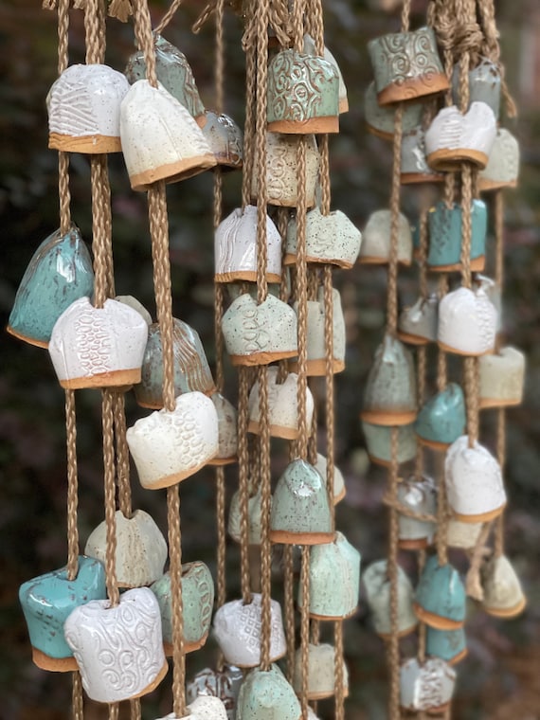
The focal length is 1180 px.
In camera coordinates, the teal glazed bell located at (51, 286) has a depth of 66.9 centimetres.
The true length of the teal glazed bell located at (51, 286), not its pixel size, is 7.0 centimetres.
